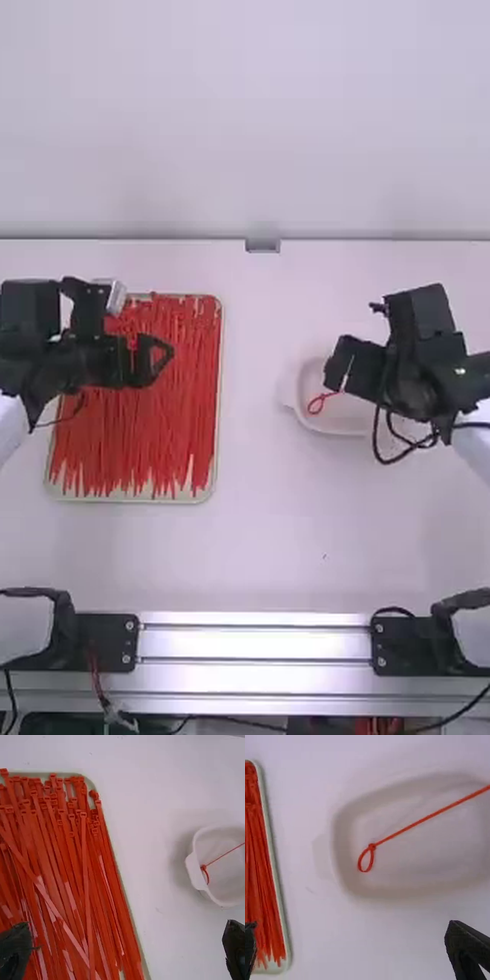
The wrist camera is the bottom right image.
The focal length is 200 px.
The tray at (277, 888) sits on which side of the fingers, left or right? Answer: left
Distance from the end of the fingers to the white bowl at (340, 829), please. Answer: 215 mm
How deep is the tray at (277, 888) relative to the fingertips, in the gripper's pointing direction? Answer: 206 mm
